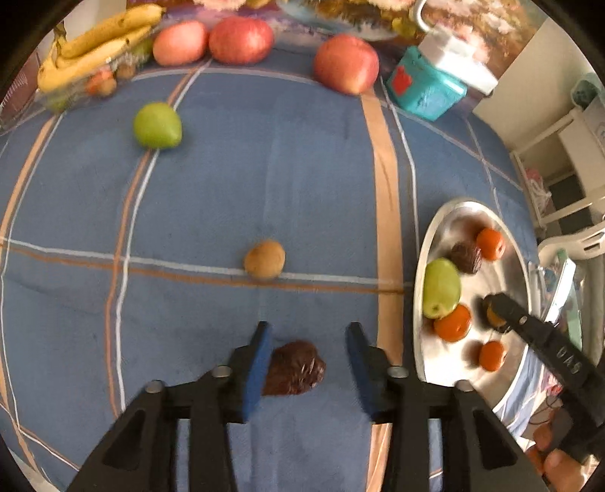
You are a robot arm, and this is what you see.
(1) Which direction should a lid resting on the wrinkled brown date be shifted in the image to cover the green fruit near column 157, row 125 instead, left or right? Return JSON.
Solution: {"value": "left"}
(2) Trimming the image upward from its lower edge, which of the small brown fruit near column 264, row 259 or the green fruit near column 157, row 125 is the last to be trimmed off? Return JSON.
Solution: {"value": "the green fruit"}
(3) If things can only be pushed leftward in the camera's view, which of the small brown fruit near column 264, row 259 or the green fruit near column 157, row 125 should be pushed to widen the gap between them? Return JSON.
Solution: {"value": "the green fruit"}
